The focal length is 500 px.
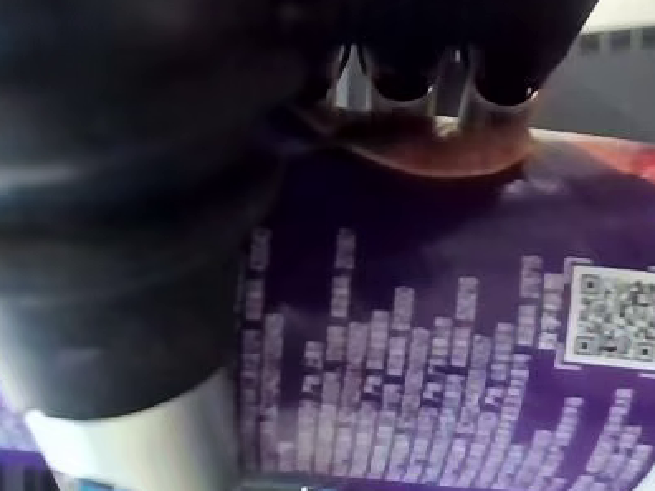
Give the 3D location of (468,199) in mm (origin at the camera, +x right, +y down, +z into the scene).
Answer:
(23, -7, 83)

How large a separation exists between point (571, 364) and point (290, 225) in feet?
0.161

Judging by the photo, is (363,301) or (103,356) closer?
(103,356)

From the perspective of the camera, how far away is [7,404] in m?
0.079

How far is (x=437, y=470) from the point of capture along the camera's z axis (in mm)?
84

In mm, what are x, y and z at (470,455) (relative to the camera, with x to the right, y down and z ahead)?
(24, 36, 83)

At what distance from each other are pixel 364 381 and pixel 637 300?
0.146 feet

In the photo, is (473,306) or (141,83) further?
(473,306)

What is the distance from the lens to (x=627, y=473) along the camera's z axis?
0.083 m

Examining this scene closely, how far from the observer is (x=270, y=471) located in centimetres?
8.6

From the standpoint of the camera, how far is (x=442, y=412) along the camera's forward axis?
8.0 cm

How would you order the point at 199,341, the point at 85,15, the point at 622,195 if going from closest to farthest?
1. the point at 85,15
2. the point at 199,341
3. the point at 622,195

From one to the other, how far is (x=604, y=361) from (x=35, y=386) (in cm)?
8.1

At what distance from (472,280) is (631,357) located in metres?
0.027

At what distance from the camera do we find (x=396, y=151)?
87 mm

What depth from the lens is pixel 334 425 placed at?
0.269 ft

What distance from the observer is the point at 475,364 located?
7.8 centimetres

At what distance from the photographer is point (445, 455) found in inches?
3.27

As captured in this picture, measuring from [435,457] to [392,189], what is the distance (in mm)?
46

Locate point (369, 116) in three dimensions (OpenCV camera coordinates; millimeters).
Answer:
(8, -23, 95)

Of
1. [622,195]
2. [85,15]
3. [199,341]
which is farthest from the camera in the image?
[622,195]

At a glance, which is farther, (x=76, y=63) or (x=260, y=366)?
(x=260, y=366)
